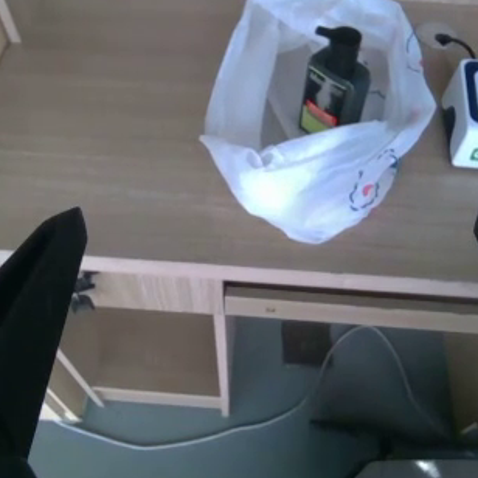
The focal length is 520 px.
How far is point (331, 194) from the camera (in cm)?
45.7
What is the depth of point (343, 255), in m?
0.50
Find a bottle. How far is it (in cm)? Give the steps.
Pixel: (335, 84)
Edges: (306, 76), (368, 86)
Size in pixels = √((368 − 306)² + (86 − 76)²) = 63 px
True size ≈ 6.4 cm
Depth = focal length × true size ÷ size in pixels = 520 × 6.4 ÷ 63 = 52.8 cm
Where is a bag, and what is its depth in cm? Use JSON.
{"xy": [309, 180], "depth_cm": 43.8}
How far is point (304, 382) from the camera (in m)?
1.11
